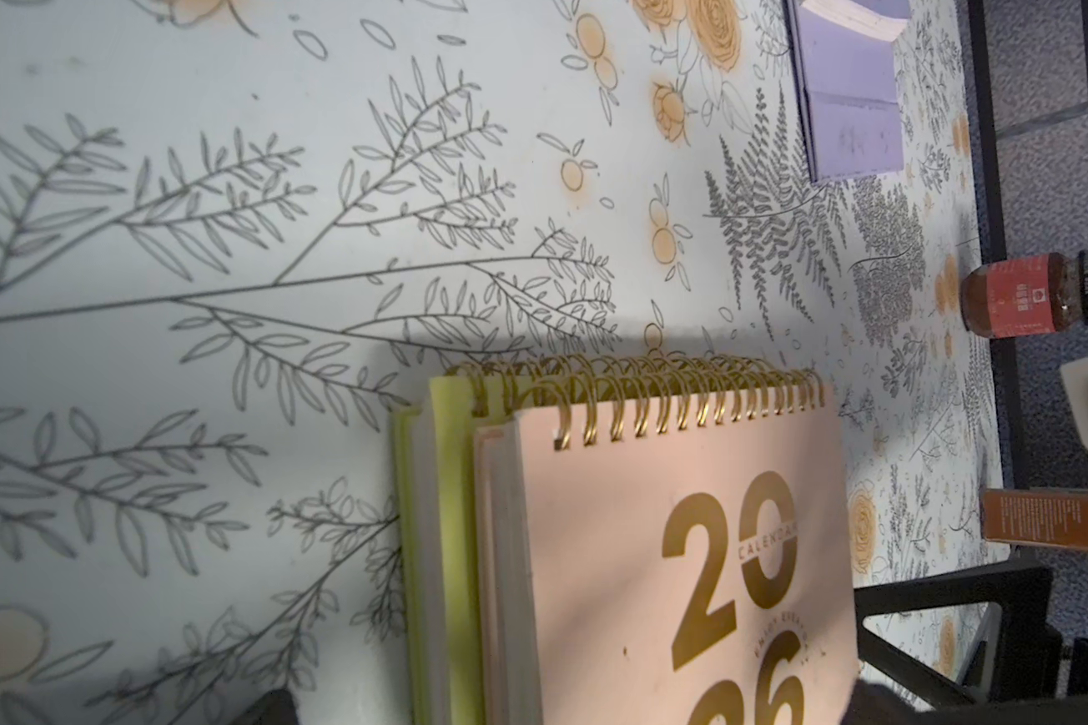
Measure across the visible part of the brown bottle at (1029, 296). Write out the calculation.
True size ~ 5.8 cm
Edges: (1026, 258), (1033, 333)
Apparent size = sqrt((1033 - 1026)**2 + (333 - 258)**2) = 75 px
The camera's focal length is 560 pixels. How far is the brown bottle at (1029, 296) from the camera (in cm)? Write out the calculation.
Depth = focal length * true size / apparent size = 560 * 5.8 / 75 = 43.3 cm
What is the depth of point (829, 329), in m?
0.28
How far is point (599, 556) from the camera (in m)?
0.11
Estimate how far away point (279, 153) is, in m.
0.10
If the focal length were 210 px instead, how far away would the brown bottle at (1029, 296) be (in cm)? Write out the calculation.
Depth = focal length * true size / apparent size = 210 * 5.8 / 75 = 16.2 cm
